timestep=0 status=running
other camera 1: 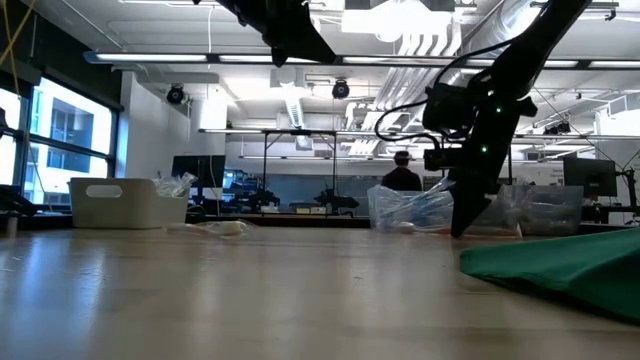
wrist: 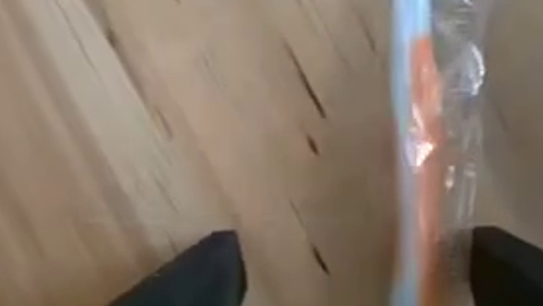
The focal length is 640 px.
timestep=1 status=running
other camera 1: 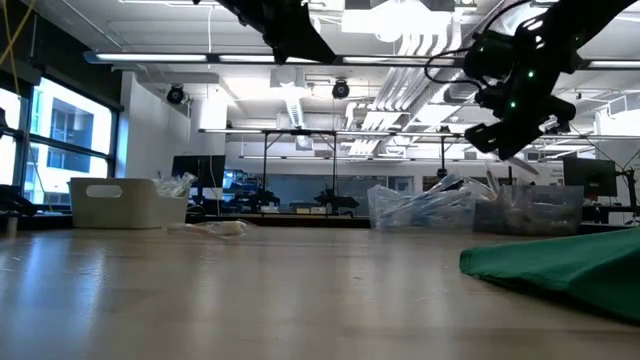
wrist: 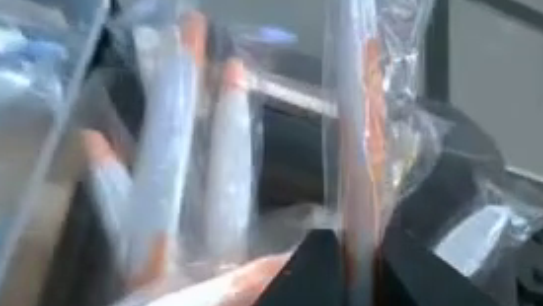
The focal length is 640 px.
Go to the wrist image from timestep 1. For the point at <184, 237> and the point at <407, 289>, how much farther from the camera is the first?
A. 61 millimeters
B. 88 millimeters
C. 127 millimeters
B

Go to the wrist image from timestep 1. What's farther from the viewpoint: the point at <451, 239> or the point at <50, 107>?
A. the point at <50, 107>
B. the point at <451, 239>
B

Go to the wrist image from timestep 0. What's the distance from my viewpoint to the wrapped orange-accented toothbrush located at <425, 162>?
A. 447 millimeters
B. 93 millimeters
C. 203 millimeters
B

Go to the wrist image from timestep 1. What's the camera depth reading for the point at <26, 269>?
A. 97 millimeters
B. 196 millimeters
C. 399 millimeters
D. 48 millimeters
B

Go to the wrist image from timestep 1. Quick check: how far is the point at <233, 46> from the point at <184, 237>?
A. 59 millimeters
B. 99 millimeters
A

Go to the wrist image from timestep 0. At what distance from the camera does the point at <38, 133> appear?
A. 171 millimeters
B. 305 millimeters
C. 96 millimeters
C

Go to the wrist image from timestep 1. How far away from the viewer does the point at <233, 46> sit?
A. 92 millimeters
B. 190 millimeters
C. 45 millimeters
B

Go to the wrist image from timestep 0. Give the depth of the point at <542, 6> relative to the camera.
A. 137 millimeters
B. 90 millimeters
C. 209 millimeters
B

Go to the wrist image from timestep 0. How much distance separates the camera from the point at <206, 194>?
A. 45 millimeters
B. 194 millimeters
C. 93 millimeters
C

